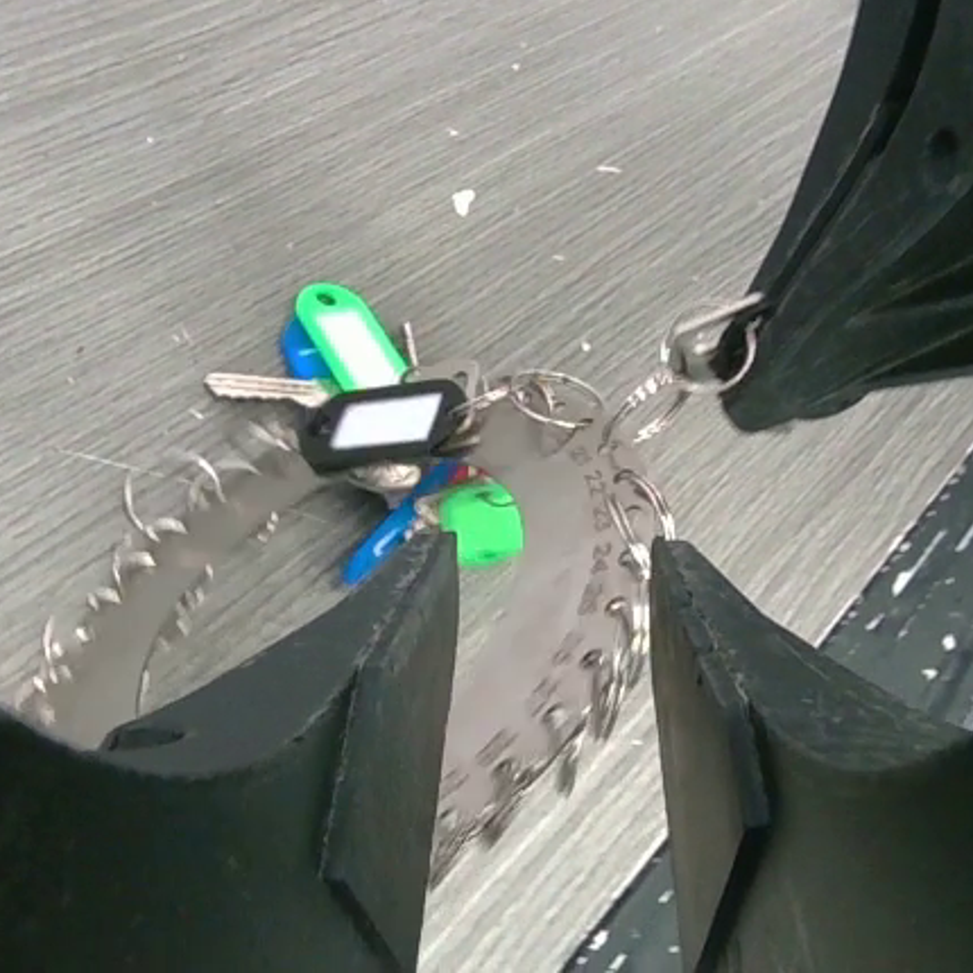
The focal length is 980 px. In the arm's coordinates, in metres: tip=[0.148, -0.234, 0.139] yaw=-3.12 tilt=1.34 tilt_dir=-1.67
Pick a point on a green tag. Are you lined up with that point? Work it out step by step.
Green tag: pixel (476, 510)
Spot straight below the gripper: (330, 693)
Error right in the picture ≈ 0.023 m
Error up in the picture ≈ 0.041 m
Picture right, in the arm's axes = (cos(yaw), sin(yaw)) = (cos(-3.12), sin(-3.12)) = (-1.000, -0.022)
Picture up, in the arm's axes = (-sin(yaw), cos(yaw)) = (0.022, -1.000)
Move = error right × picture right + error up × picture up = 0.023 × (-1.000, -0.022) + 0.041 × (0.022, -1.000) = (-0.022, -0.042) m
Goal = tip + move = (0.148, -0.234) + (-0.022, -0.042) = (0.126, -0.276) m
Distance to move = √((-0.022)² + (-0.042)²) = 0.047 m
Lined up (within 0.02 m)? 0.047 ≥ 0.02, so no
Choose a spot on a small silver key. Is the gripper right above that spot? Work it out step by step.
Small silver key: pixel (236, 385)
Spot straight below the gripper: (330, 693)
Error right in the picture ≈ -0.035 m
Error up in the picture ≈ 0.078 m
Picture right, in the arm's axes = (cos(yaw), sin(yaw)) = (cos(-3.12), sin(-3.12)) = (-1.000, -0.022)
Picture up, in the arm's axes = (-sin(yaw), cos(yaw)) = (0.022, -1.000)
Move = error right × picture right + error up × picture up = -0.035 × (-1.000, -0.022) + 0.078 × (0.022, -1.000) = (0.037, -0.077) m
Goal = tip + move = (0.148, -0.234) + (0.037, -0.077) = (0.185, -0.311) m
Distance to move = √(0.037² + (-0.077)²) = 0.085 m
Lined up (within 0.02 m)? 0.085 ≥ 0.02, so no
